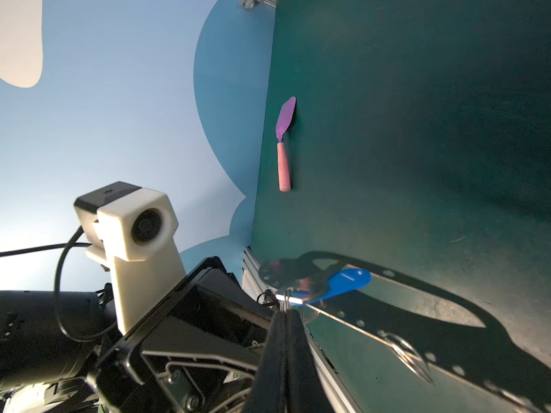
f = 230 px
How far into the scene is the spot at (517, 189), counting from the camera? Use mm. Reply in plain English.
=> The camera sees the spot at (517, 189) at a depth of 178 mm.
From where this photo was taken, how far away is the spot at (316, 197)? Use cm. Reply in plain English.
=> The z-distance from the camera to the spot at (316, 197) is 42.7 cm.
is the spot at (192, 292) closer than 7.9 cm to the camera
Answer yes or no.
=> No.
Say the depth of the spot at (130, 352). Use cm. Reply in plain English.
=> The spot at (130, 352) has a depth from the camera of 13.1 cm.
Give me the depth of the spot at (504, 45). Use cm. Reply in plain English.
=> Seen from the camera, the spot at (504, 45) lies at a depth of 18.1 cm.
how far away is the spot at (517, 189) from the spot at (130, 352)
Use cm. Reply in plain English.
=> Straight-line distance, the spot at (130, 352) to the spot at (517, 189): 28.8 cm.
